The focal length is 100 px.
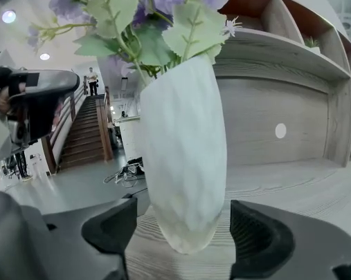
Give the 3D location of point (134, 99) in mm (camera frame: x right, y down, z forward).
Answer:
(-1894, -1914, 4643)

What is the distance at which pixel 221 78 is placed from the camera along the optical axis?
0.878ft

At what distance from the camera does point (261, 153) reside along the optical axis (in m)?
0.28

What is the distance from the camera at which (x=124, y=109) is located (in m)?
4.76

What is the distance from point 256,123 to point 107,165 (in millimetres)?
2144

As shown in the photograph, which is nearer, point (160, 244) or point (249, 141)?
point (160, 244)

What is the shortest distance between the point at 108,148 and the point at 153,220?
2.36 metres

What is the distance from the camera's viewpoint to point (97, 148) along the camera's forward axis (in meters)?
2.22

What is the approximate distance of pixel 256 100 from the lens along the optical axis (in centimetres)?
25.8

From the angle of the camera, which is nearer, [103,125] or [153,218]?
[153,218]

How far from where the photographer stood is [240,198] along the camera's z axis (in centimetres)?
16.9

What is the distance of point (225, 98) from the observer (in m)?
0.28

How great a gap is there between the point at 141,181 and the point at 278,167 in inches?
45.39

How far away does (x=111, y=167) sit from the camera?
5.212 ft

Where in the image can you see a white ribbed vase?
(182, 158)

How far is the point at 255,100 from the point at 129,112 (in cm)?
527.4

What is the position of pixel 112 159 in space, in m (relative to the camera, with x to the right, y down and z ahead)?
(-1.353, 0.388, 2.044)

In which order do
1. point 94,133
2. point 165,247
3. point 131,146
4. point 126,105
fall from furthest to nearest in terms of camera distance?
point 126,105 > point 94,133 > point 131,146 > point 165,247
